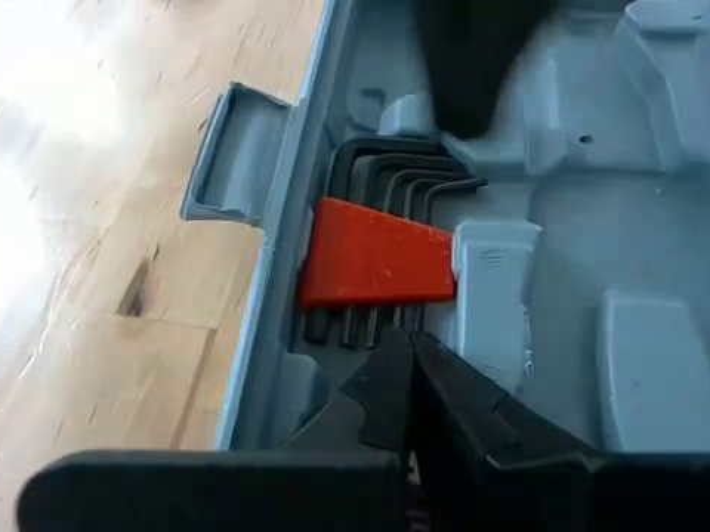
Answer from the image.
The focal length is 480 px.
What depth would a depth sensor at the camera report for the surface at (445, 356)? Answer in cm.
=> 9.0 cm
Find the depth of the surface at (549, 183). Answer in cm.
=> 13.8 cm
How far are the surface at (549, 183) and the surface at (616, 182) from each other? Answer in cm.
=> 2.0 cm
